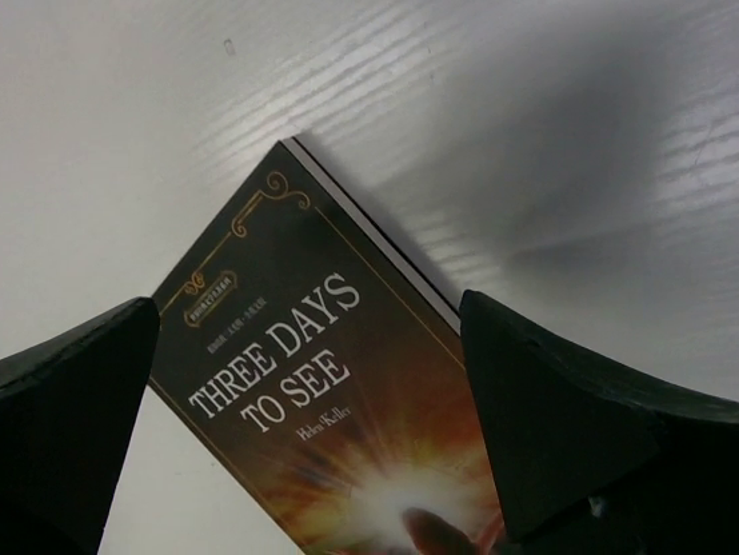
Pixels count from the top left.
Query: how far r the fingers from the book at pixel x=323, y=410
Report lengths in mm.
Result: 74 millimeters.
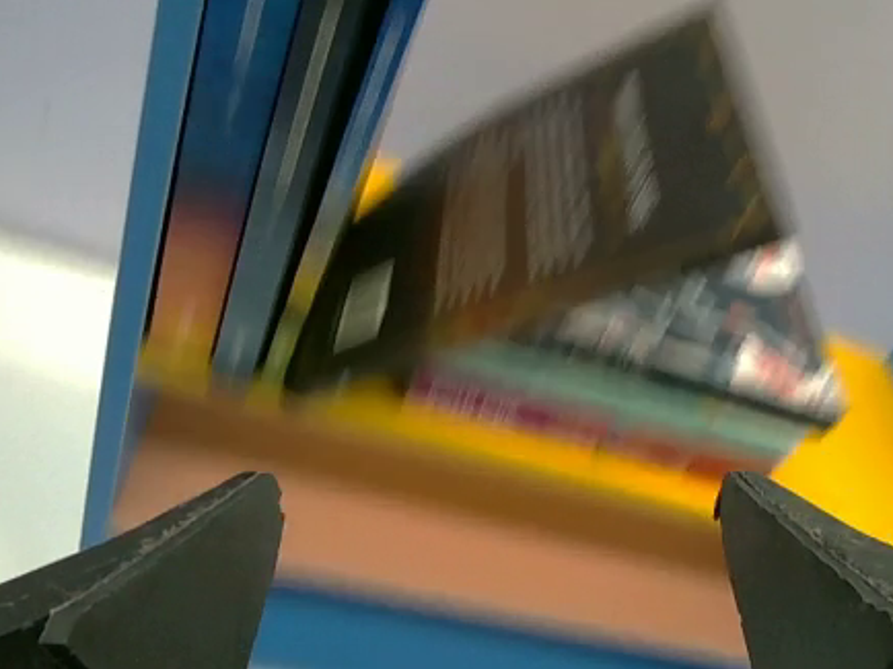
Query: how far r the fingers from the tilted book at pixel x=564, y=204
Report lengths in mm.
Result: 205 millimeters.
